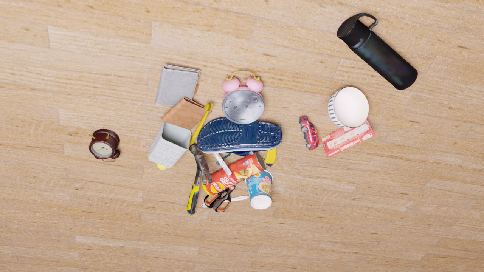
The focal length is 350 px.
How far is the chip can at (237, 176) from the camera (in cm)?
114.5
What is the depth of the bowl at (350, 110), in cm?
98.2
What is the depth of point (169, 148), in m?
1.004
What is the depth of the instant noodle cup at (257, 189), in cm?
117.2
